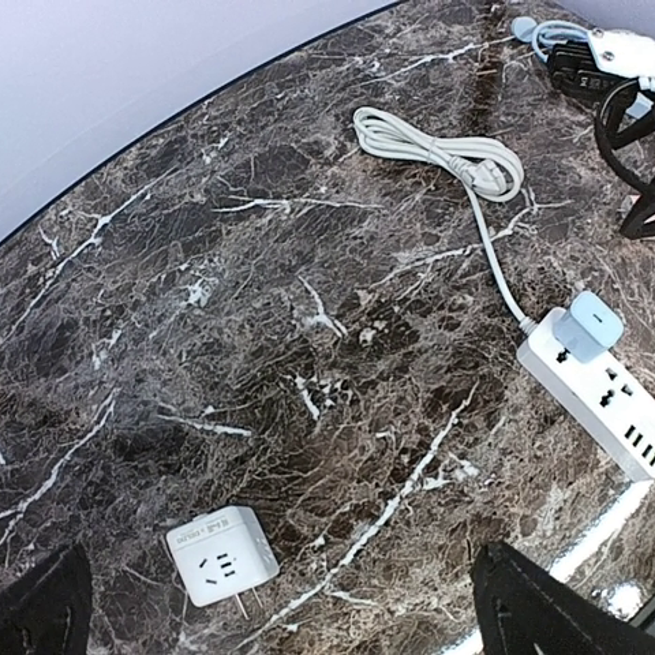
If you had to move the white power strip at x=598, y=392 by hand to line it up with the gripper, which sideways direction in the image would you move it? Format: JSON
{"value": "left"}
Based on the image, should the gripper go right or left to steer clear of the blue plug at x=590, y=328? Format: JSON
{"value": "left"}
Is advancing the gripper 9 centimeters enough to take its fingertips past the blue plug? Format: JSON
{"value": false}
